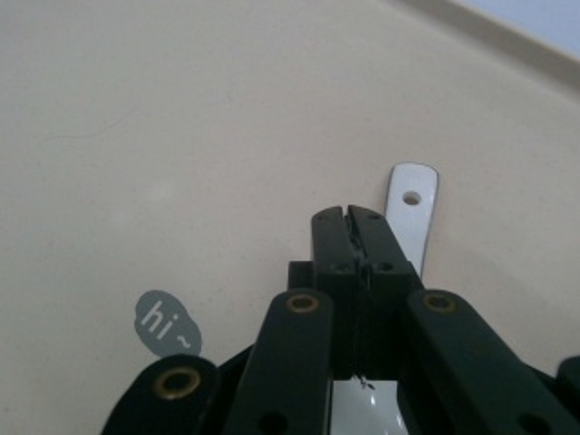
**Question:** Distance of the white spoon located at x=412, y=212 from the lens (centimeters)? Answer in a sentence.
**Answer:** Seen from the camera, the white spoon located at x=412, y=212 lies at a depth of 14.2 cm.

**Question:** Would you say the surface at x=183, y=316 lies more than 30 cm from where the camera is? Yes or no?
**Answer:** No

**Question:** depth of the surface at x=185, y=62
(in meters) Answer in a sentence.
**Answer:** The camera is separated from the surface at x=185, y=62 by 0.200 m.

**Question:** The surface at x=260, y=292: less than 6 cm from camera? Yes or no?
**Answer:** No

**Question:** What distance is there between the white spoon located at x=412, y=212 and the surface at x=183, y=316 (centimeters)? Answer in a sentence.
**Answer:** The vector from the white spoon located at x=412, y=212 to the surface at x=183, y=316 has a length of 9.1 cm.

